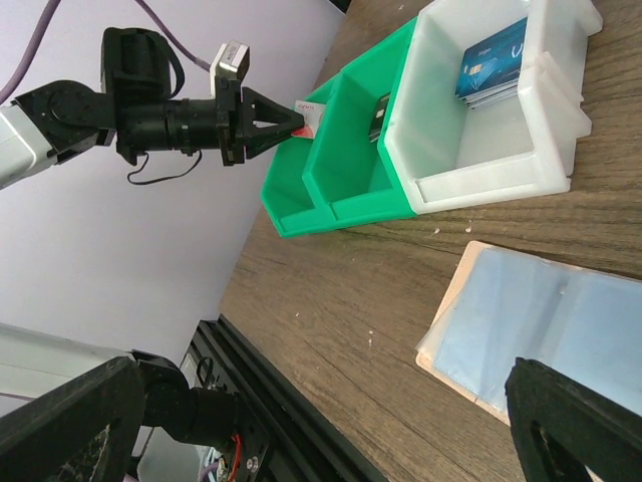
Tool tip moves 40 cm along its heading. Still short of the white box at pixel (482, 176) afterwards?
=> No.
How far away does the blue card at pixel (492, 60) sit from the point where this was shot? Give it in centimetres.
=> 32.9 cm.
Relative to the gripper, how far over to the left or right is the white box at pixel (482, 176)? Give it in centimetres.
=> 10.9 cm right.
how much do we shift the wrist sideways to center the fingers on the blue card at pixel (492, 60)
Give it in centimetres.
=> 14.1 cm right.
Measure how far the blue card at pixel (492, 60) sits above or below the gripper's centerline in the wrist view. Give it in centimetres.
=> 7.1 cm up.
